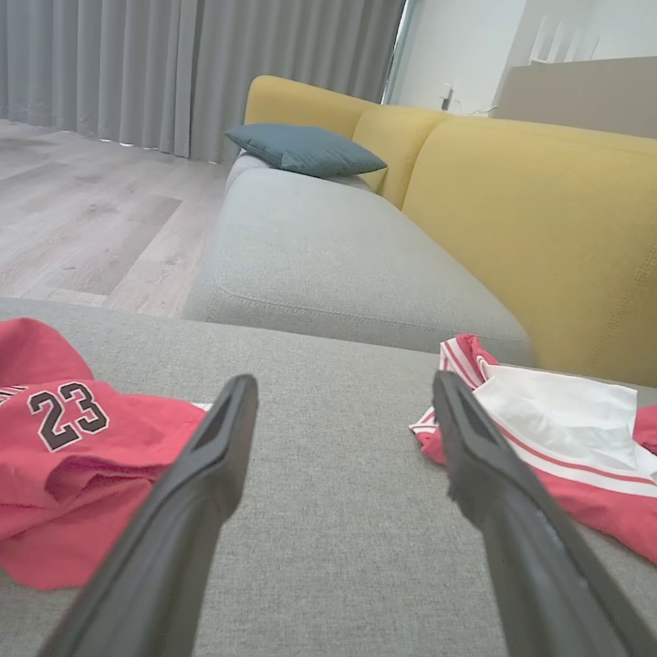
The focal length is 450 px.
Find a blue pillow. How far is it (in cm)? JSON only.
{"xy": [303, 149], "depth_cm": 160.0}
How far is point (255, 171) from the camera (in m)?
1.450
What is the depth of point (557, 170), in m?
0.833
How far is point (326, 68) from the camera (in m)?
3.288
